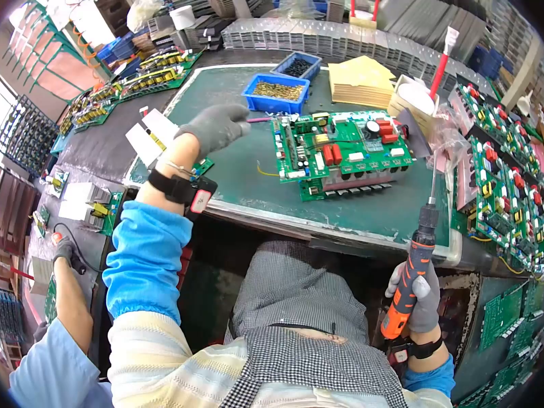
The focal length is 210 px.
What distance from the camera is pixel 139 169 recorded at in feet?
1.584

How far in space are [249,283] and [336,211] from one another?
0.298 meters

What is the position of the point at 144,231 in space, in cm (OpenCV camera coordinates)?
(-16.1, 3.6, 22.7)

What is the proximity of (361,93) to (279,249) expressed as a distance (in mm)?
449

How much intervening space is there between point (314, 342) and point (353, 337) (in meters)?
0.178

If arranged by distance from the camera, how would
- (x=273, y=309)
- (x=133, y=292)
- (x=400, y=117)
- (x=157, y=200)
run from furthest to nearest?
(x=273, y=309) → (x=400, y=117) → (x=157, y=200) → (x=133, y=292)

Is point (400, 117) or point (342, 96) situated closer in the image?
point (400, 117)

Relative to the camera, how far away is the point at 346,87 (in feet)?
1.401

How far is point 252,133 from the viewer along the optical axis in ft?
1.507

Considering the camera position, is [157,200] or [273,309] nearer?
[157,200]

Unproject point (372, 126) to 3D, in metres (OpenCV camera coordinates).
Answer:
(0.160, -0.122, 0.286)

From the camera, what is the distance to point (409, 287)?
0.798ft

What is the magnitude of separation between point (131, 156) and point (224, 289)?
877 millimetres

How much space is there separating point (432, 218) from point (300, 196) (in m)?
0.242

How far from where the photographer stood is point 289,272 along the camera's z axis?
1.661ft

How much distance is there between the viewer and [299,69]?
518 millimetres

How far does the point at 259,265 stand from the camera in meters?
0.529

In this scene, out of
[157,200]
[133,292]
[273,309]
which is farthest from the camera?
[273,309]

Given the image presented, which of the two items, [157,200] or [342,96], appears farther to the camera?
[342,96]

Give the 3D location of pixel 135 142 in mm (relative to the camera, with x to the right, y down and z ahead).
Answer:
(-317, -144, 397)

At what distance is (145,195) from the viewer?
0.249 meters

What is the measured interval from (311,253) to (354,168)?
0.313 meters

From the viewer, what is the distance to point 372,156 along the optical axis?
0.300m
